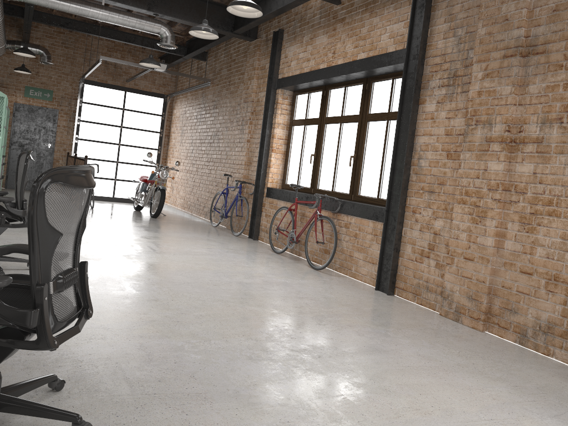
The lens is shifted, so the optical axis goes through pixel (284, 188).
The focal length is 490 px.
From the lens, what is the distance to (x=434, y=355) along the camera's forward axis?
3.51 metres

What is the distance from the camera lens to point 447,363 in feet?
11.0

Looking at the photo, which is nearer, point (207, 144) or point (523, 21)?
point (523, 21)

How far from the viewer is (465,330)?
427 centimetres

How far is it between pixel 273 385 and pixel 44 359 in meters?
1.24

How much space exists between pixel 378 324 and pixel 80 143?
35.3 feet

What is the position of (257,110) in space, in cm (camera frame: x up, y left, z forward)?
(139, 48, 883)

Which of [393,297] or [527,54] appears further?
[393,297]

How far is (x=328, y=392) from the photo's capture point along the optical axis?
2672 mm

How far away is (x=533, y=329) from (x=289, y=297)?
2.09 m

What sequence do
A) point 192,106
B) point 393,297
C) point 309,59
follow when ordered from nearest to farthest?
point 393,297 → point 309,59 → point 192,106

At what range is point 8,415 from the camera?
81.3 inches

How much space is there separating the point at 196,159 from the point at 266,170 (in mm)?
3665

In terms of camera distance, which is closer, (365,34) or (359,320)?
(359,320)

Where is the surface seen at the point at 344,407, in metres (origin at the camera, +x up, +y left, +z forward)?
(-1.12, -0.31, 2.52)

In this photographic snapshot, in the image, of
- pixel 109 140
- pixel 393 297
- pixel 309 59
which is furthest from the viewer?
pixel 109 140

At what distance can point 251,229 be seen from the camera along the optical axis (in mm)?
8435

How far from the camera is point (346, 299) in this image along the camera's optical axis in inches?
192

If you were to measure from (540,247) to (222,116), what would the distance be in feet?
24.4

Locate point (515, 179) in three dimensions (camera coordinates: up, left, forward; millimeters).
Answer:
(69, -1968, 4176)

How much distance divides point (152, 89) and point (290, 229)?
7883 millimetres

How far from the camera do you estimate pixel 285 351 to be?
3207 mm

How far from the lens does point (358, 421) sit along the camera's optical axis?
238cm
